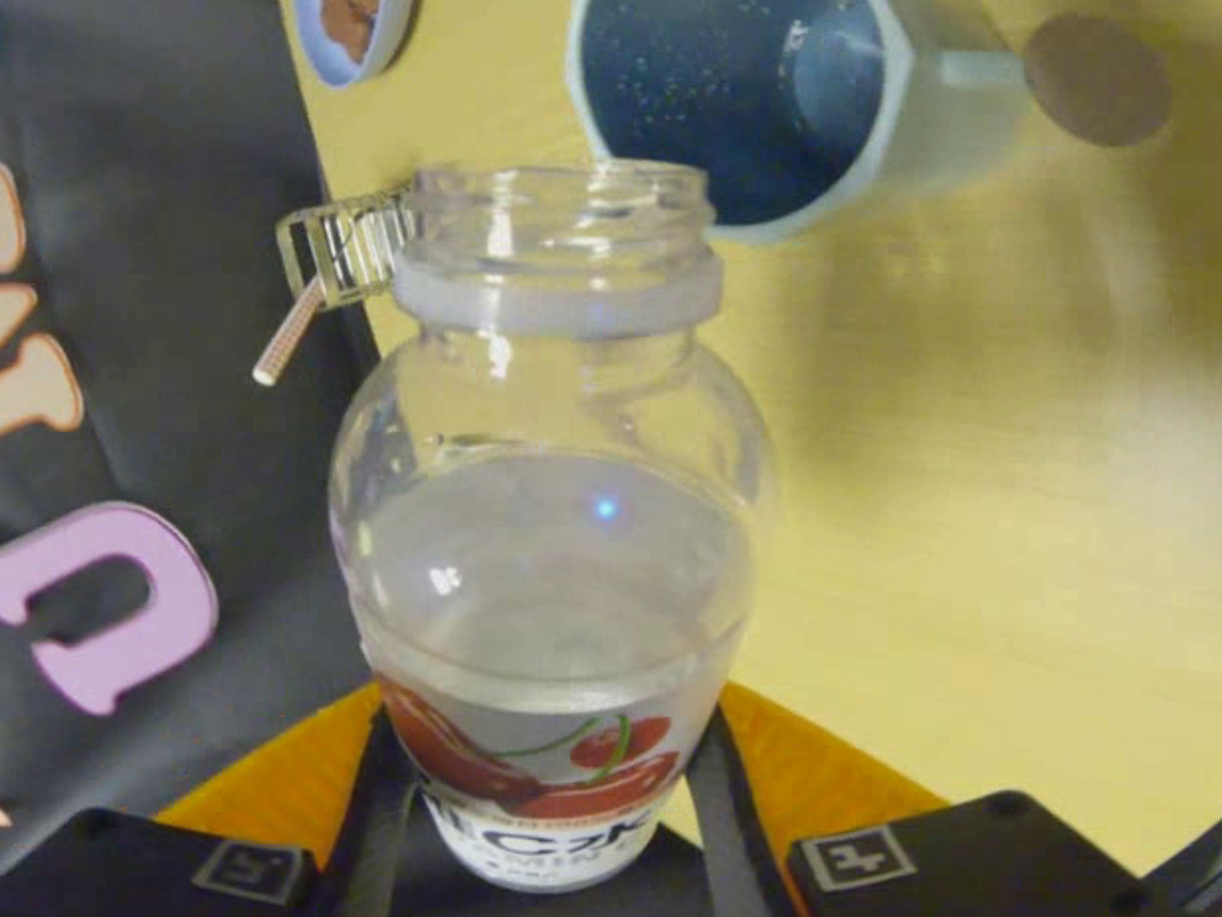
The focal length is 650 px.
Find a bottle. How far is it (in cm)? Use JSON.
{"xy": [551, 442], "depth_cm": 7.9}
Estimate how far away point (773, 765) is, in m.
0.10
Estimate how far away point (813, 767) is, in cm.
9.7
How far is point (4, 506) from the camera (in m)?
0.53
